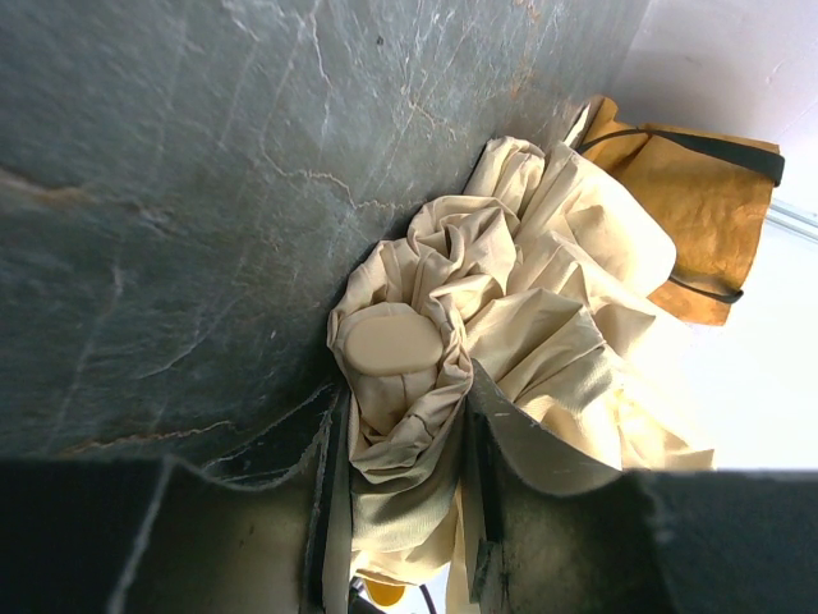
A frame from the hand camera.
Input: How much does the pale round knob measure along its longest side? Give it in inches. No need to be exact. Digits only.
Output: 1
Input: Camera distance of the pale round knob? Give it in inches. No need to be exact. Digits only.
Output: 5
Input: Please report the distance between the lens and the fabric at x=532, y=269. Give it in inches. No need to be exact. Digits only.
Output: 6
